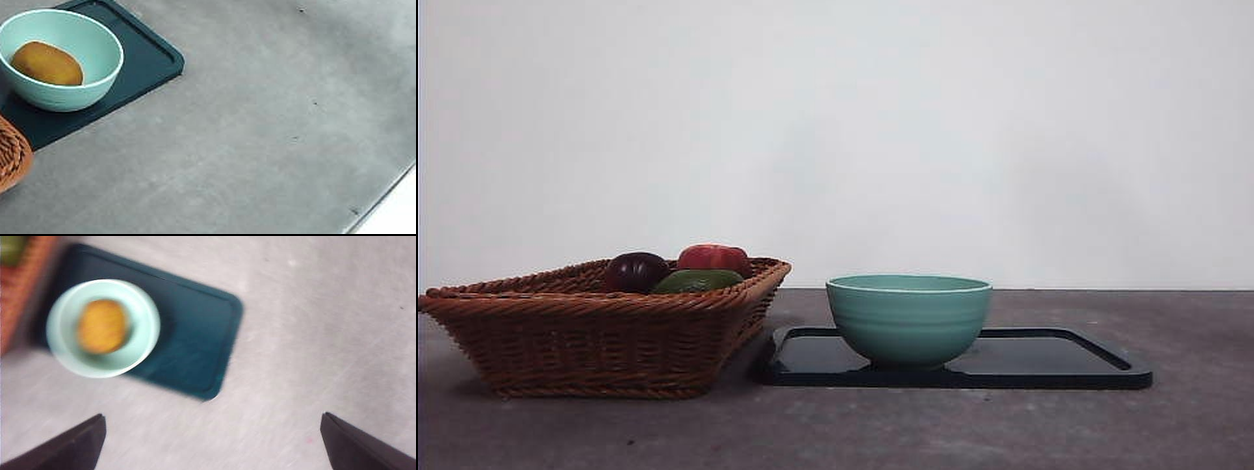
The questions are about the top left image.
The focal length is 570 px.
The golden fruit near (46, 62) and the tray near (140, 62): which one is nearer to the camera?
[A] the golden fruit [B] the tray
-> [A]
